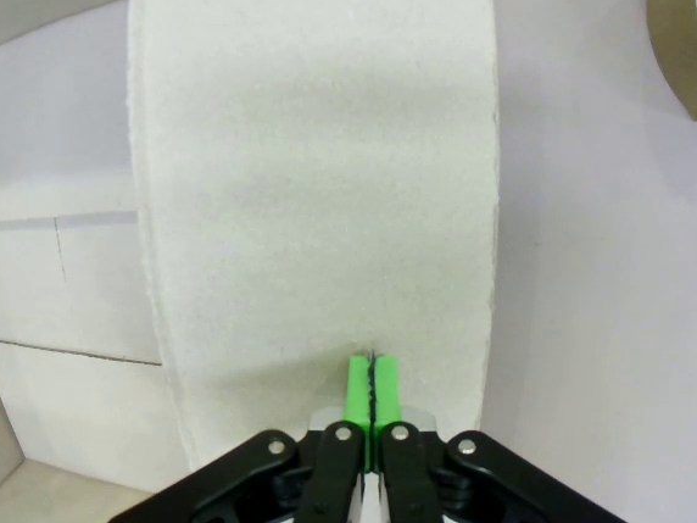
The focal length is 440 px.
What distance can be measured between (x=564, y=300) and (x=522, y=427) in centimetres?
8.7

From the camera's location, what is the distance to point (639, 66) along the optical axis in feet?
0.607

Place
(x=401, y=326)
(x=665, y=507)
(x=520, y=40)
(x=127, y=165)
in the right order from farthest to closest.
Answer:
1. (x=665, y=507)
2. (x=127, y=165)
3. (x=520, y=40)
4. (x=401, y=326)

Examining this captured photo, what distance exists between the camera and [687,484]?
261mm

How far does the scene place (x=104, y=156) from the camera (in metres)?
0.216

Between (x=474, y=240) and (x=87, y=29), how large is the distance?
0.789 ft

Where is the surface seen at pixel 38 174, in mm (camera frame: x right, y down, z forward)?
(-195, -54, 221)

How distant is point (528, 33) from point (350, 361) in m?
0.182

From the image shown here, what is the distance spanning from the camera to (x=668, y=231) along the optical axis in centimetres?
20.8

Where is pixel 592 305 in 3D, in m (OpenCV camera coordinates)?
(0.141, 0.025, 0.223)

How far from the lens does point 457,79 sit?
109 millimetres

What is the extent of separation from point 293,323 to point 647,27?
0.245 meters

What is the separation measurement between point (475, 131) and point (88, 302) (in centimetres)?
24.8

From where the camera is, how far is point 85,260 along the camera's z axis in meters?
0.235

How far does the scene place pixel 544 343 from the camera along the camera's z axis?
231 mm

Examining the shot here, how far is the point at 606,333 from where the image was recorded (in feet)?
0.746

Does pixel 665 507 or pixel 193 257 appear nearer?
pixel 193 257

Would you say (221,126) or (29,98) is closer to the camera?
(221,126)

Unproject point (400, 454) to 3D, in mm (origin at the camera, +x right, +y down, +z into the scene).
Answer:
(11, 42, 88)

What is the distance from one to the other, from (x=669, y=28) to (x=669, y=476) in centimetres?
33.2

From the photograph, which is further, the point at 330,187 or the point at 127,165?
the point at 127,165

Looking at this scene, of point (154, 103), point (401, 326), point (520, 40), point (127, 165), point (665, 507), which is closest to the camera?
point (154, 103)

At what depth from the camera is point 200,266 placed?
0.123 m
